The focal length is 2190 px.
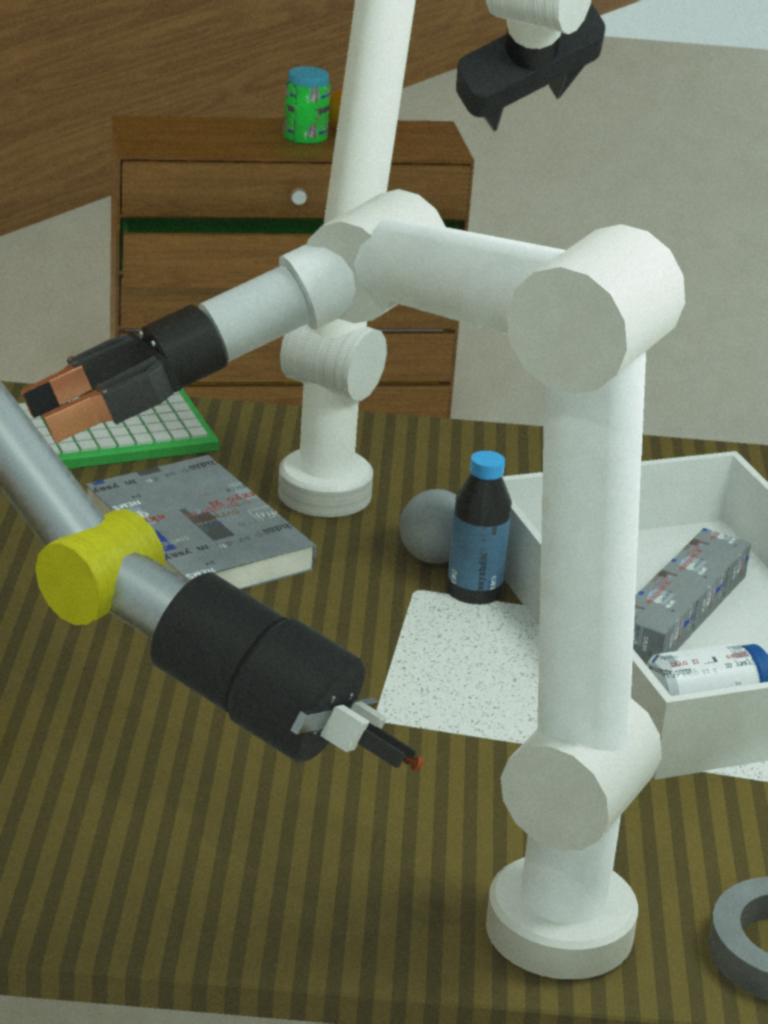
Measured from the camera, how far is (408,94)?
5595 millimetres

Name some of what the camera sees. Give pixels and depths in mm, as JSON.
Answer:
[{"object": "box", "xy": [687, 592], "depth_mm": 1947}, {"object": "book", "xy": [209, 522], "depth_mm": 2026}]

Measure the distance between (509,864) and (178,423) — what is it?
768 millimetres

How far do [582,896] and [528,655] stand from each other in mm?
405

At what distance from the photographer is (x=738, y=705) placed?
5.762 feet

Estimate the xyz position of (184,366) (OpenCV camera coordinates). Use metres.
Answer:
(-0.150, -0.109, 1.646)

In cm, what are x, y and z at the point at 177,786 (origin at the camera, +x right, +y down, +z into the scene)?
(-16.1, 21.5, 171.2)

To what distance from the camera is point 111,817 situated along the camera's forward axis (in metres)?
1.672

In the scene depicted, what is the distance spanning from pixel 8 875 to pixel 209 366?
406mm

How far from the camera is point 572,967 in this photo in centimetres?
153.6

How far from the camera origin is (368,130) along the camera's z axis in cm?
195.8

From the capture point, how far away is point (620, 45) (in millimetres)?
6098

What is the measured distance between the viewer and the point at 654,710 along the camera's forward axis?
1.751m

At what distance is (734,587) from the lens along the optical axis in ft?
6.662

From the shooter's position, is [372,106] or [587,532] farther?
[372,106]

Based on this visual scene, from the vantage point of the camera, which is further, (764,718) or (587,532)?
(764,718)

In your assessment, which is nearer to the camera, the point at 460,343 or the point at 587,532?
the point at 587,532

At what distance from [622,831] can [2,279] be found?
2.949 metres
